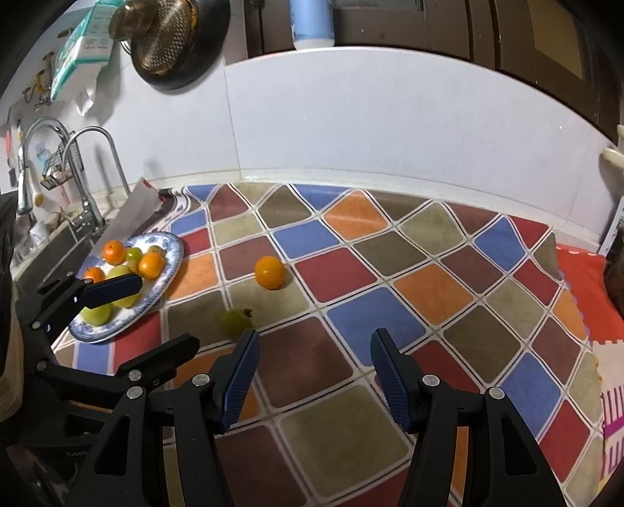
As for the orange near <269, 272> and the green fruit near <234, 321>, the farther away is the orange.
